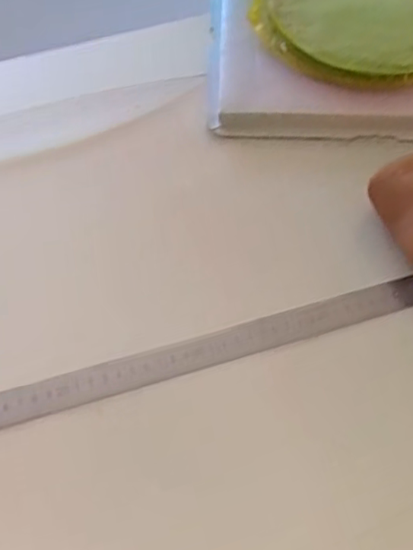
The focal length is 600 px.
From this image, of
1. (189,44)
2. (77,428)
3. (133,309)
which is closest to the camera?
(77,428)

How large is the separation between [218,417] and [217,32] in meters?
0.451

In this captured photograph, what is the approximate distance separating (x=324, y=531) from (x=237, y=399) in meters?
0.106

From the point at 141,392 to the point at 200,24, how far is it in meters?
0.487

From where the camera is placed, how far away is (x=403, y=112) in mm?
593

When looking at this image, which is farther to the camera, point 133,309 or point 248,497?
point 133,309

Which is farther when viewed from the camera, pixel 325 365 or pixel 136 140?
pixel 136 140

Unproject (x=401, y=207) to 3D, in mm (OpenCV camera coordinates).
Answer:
(153, -53, 475)

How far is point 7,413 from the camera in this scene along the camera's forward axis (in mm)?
412

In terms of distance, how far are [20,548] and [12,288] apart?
302 millimetres

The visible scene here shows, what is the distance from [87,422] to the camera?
1.361 ft

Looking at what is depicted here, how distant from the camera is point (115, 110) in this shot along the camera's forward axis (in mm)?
616

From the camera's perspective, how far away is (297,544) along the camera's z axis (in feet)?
1.311

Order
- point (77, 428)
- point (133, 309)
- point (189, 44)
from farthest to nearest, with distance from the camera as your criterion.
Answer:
point (189, 44), point (133, 309), point (77, 428)

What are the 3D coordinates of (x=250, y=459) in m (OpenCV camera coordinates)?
(0.031, 0.131, 0.424)

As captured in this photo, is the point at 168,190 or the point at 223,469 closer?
the point at 223,469

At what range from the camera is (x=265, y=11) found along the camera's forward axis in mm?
648

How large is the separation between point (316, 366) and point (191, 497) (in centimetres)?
13.1

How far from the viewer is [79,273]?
0.626m

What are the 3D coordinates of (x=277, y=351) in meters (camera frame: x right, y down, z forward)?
(0.052, 0.057, 0.445)

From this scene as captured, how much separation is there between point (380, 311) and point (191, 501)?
20.1 centimetres

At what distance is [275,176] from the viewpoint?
23.57 inches

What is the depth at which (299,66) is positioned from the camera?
609 mm
